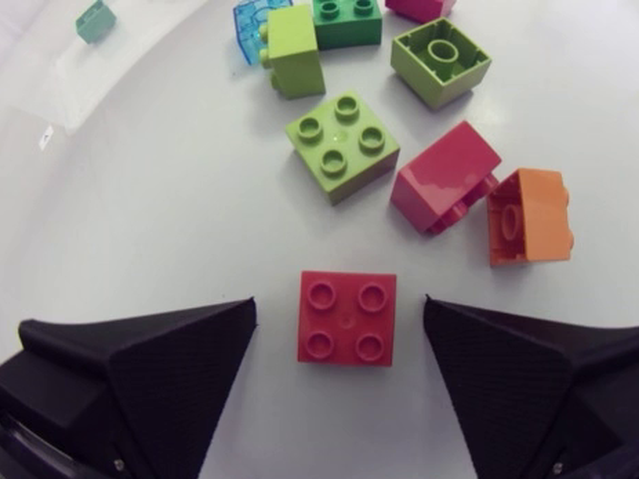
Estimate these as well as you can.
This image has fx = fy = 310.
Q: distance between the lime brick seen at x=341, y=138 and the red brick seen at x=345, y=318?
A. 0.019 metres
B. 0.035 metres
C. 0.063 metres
C.
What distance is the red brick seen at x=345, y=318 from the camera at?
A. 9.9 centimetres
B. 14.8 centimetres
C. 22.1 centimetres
A.
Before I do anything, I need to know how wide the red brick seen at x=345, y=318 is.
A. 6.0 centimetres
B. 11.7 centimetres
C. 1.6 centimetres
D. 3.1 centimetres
D.
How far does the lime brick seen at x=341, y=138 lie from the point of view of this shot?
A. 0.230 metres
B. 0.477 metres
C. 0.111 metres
C.
